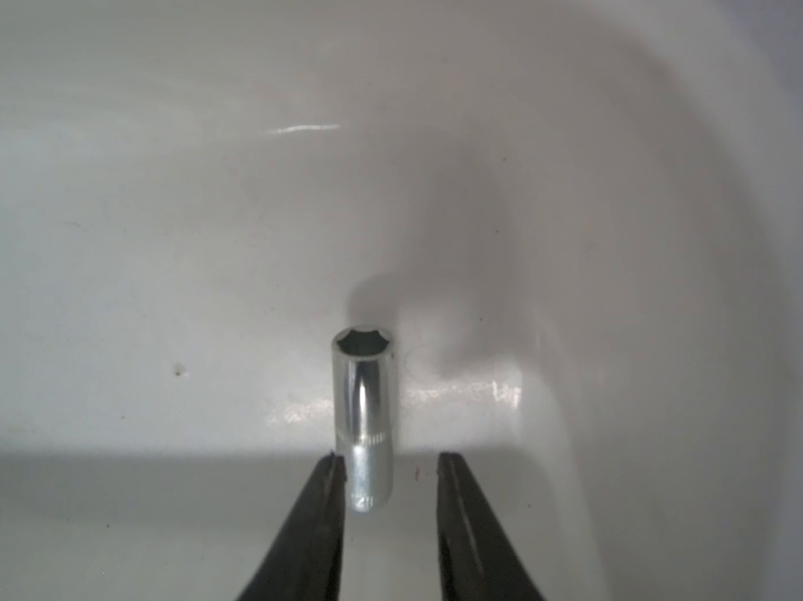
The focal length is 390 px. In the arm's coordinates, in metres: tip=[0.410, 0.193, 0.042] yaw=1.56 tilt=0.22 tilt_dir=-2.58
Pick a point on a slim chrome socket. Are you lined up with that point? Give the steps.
Slim chrome socket: pixel (363, 406)
Going straight down, the gripper lands at: (404, 411)
Error right in the picture: about -0.010 m
Error up in the picture: about 0.007 m
Picture right, in the arm's axes = (cos(yaw), sin(yaw)) = (cos(1.56), sin(1.56)) = (0.011, 1.000)
Picture up, in the arm's axes = (-sin(yaw), cos(yaw)) = (-1.000, 0.011)
Move = error right * picture right + error up * picture up = -0.010 * (0.011, 1.000) + 0.007 * (-1.000, 0.011) = (-0.007, -0.010) m
Target = tip + move = (0.410, 0.193) + (-0.007, -0.010) = (0.403, 0.183) m
Length of the move = sqrt((-0.007)^2 + (-0.010)^2) = 0.012 m
Lined up (within 0.02 m)? 0.012 < 0.02, so yes
